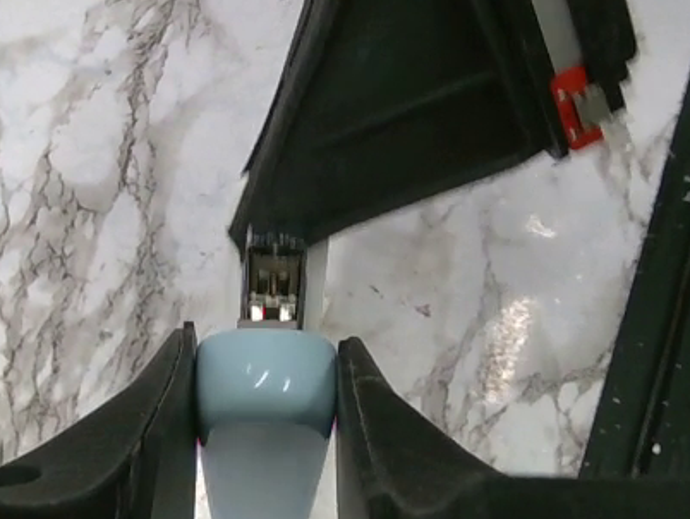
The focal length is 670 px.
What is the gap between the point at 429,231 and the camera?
40.3cm

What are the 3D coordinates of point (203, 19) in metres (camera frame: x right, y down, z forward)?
(-0.091, -0.153, 0.425)

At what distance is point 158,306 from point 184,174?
0.08 meters

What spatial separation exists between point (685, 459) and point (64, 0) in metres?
0.47

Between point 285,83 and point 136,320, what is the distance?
24.8 cm

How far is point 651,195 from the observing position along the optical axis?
1.370 ft

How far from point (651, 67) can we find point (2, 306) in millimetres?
423

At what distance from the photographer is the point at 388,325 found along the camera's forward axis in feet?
1.27

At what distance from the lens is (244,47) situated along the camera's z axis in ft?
1.39

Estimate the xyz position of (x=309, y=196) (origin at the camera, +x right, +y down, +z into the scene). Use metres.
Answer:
(-0.009, -0.016, 0.176)

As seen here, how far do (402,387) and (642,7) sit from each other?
292mm

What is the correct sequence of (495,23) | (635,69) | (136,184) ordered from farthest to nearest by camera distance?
(635,69) > (136,184) > (495,23)

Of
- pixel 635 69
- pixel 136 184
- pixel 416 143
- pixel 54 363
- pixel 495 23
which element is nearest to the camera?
pixel 495 23

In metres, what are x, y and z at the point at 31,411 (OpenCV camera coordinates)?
(-0.176, 0.085, 0.364)

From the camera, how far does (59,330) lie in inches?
14.77

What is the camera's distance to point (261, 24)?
1.400 feet

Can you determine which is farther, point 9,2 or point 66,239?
point 9,2

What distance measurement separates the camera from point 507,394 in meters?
0.38

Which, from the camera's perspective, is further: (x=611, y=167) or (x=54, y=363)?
(x=611, y=167)

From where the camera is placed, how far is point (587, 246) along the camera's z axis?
407 mm

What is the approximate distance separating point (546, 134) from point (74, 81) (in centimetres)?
34.1

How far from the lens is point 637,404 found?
0.39 m
